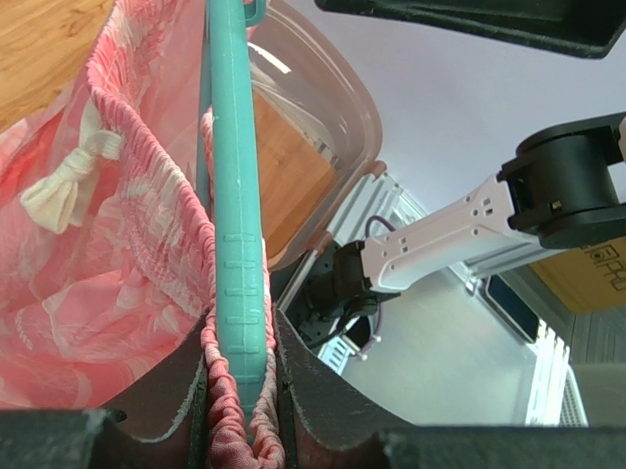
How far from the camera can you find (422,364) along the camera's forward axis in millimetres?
825

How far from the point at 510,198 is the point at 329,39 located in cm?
44.4

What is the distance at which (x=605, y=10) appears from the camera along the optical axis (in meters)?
0.15

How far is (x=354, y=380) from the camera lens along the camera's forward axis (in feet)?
2.39

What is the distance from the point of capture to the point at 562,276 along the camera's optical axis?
2.61 m

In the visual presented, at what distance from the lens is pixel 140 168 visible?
0.16 meters

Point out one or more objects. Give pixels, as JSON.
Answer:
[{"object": "hanger", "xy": [234, 181]}, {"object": "shorts", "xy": [12, 286]}]

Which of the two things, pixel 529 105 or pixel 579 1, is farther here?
pixel 529 105

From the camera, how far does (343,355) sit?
2.375 ft

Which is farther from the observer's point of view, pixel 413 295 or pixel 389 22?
pixel 413 295

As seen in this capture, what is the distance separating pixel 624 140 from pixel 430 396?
512mm

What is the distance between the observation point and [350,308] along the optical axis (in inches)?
25.52

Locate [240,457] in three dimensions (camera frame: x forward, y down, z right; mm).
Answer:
(83, 38, -12)

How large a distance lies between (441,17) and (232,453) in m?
0.12

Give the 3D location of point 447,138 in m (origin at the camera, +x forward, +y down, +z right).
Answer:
(0.818, -0.148, 0.205)

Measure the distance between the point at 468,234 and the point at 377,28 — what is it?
1.285ft

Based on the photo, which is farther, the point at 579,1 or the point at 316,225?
the point at 316,225

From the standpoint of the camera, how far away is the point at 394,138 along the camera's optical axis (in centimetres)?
85.4
